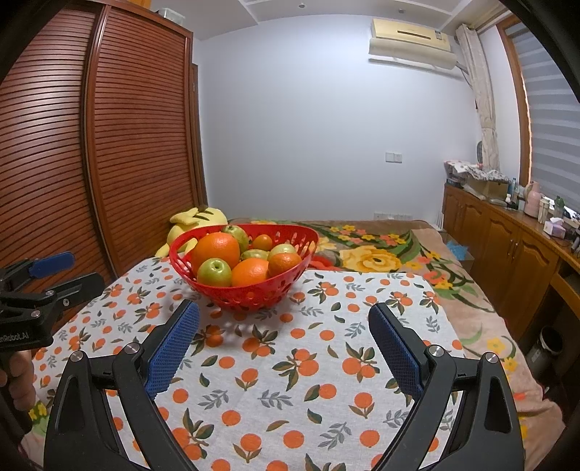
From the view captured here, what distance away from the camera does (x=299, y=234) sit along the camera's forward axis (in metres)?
0.424

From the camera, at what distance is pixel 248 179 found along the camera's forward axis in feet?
7.371

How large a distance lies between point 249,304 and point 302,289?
5.06 inches

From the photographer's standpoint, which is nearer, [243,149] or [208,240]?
[208,240]

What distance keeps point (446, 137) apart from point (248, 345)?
95.19 inches

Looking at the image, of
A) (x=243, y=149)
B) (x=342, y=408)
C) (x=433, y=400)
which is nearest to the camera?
(x=433, y=400)

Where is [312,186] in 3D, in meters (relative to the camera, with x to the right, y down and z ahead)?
(0.279, -0.531, 2.140)

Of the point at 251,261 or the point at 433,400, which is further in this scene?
the point at 251,261

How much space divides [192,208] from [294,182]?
45.36 inches

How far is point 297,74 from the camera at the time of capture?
5.543 ft

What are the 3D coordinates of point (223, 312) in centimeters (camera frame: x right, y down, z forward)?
(-10.1, 11.9, 34.6)

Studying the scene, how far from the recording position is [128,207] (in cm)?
80.0

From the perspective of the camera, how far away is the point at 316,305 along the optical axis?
0.357 m

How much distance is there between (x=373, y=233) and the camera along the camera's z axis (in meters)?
1.309

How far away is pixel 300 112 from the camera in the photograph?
1856 mm

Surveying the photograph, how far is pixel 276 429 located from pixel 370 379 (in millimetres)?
125

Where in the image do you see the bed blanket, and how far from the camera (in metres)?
[385, 254], 1.069 metres

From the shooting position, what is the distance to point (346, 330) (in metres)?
0.300
